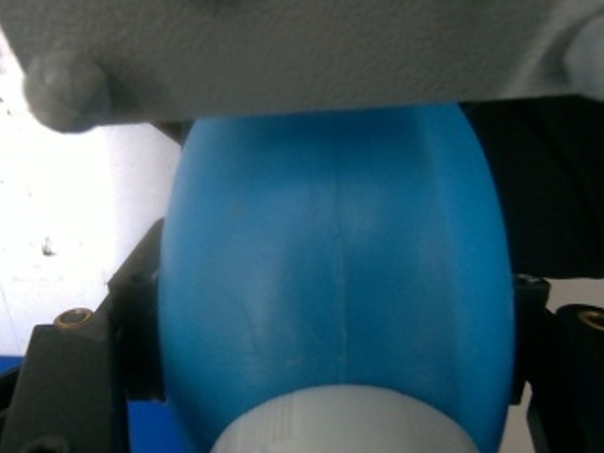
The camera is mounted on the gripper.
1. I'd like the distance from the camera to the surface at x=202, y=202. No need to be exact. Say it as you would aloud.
Seven centimetres.
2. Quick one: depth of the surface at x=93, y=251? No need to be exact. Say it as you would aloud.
Twenty-six centimetres.
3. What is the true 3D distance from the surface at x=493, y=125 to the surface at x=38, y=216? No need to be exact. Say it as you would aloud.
Thirty-four centimetres.
